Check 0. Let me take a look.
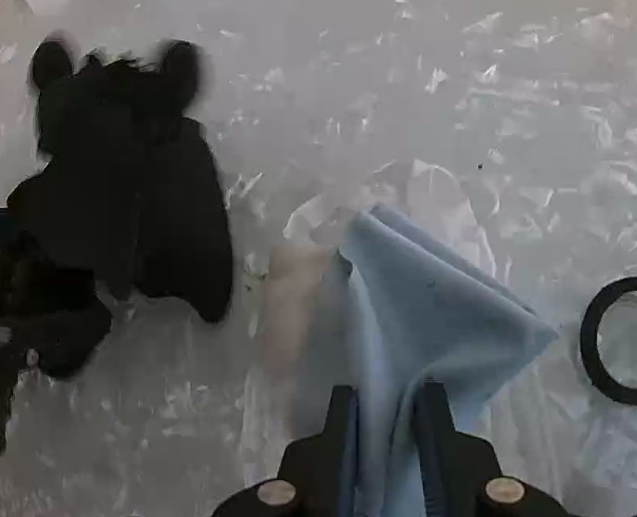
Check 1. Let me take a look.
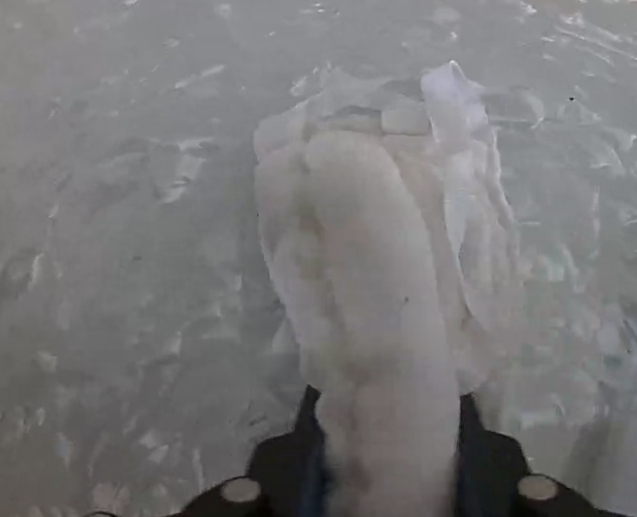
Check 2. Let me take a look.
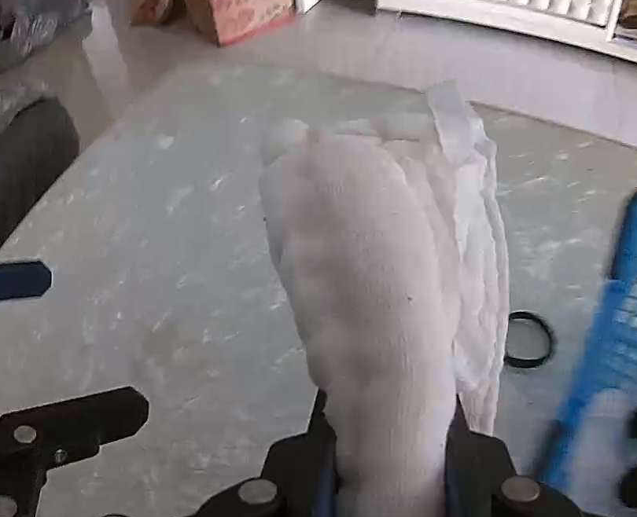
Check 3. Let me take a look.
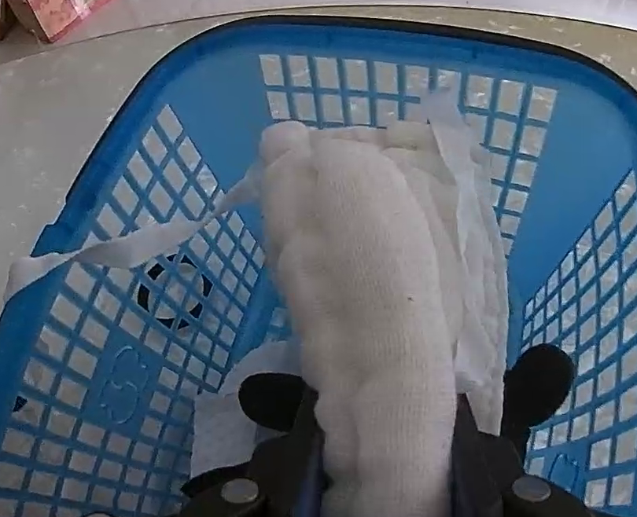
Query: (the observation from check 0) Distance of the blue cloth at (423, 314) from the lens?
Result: 129 mm.
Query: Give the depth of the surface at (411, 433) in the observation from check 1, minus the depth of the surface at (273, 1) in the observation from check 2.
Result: -1385 mm.
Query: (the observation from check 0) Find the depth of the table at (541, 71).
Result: 184 mm.
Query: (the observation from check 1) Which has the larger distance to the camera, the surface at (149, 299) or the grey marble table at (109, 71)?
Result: The grey marble table at (109, 71).
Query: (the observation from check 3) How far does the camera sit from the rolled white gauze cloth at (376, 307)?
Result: 103 mm.
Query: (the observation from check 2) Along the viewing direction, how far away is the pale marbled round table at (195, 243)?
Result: 381 mm.
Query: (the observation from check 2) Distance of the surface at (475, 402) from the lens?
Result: 109 mm.
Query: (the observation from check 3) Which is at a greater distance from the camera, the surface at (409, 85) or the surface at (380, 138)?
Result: The surface at (409, 85).
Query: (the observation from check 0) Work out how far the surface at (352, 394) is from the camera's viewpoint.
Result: 113 mm.
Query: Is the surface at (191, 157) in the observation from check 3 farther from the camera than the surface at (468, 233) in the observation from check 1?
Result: Yes.
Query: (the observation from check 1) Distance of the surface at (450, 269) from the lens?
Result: 107 mm.
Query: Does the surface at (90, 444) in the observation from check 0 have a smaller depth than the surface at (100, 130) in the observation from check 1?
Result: No.
